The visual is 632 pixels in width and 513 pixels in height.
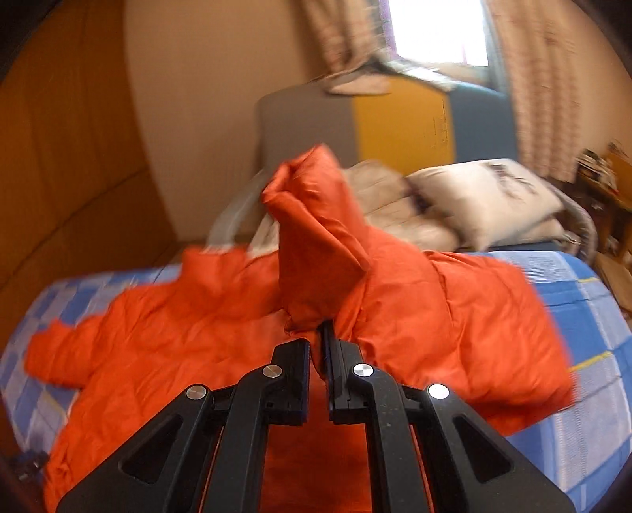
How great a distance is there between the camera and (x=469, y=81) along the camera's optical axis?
79.0 cm

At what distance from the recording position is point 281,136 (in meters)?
0.84

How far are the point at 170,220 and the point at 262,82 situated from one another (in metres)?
1.12

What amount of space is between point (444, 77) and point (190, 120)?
130.7cm

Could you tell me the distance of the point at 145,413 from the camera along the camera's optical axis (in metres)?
0.15

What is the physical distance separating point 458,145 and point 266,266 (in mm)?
902

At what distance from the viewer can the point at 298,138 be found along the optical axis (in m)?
0.84

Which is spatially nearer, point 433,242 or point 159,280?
point 159,280

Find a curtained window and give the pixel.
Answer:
(434, 31)

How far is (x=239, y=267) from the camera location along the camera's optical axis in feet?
0.99

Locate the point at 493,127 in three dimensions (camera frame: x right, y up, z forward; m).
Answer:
(0.746, 0.572, 0.698)

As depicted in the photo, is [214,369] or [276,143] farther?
[276,143]

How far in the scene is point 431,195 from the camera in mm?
620

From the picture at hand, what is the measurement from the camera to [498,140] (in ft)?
2.34

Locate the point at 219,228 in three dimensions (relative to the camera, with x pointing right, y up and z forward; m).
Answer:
(-0.249, 0.092, 0.598)

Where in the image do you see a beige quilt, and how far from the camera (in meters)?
[390,205], 0.725 meters

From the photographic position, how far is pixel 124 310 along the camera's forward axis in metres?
0.27

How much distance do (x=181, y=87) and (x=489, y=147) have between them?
1571mm
